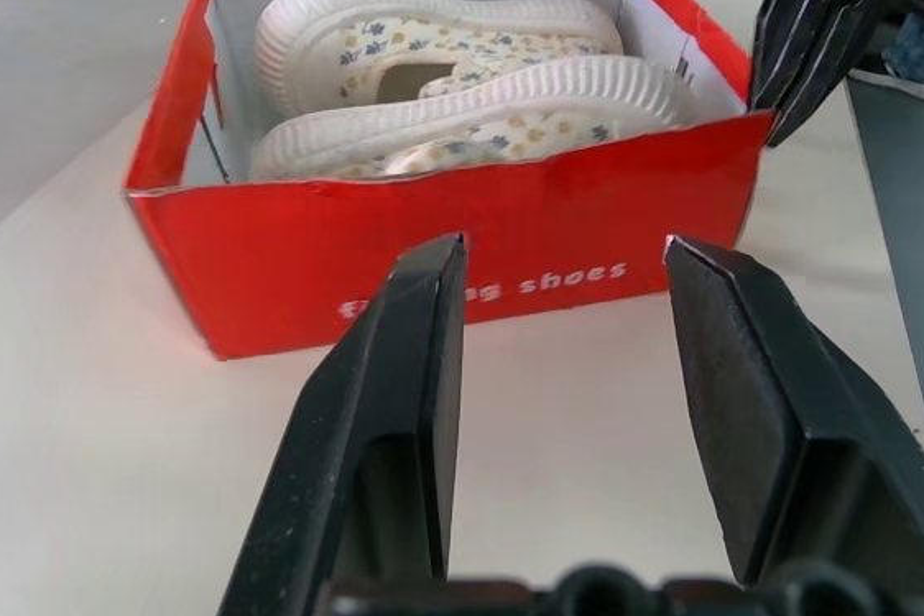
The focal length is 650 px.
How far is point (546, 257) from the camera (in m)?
0.205
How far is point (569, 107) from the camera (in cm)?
20.8
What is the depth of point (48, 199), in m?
0.265
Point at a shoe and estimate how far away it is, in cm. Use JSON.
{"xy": [331, 35], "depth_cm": 24.7}
